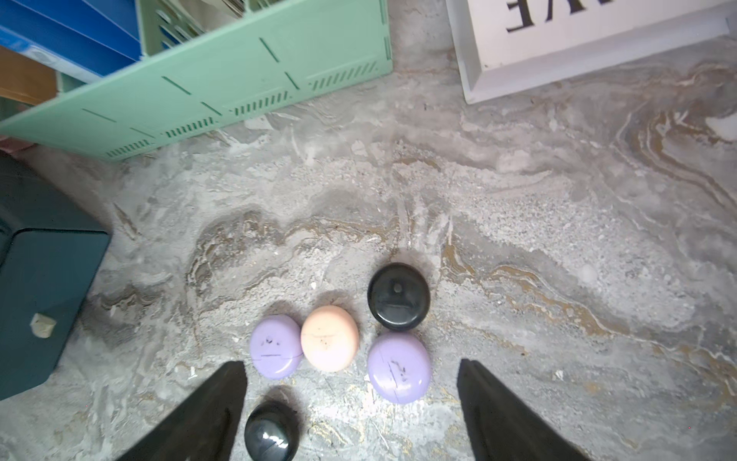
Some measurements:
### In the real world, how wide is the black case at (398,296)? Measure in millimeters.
49mm

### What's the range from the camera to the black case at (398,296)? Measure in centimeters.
19.9cm

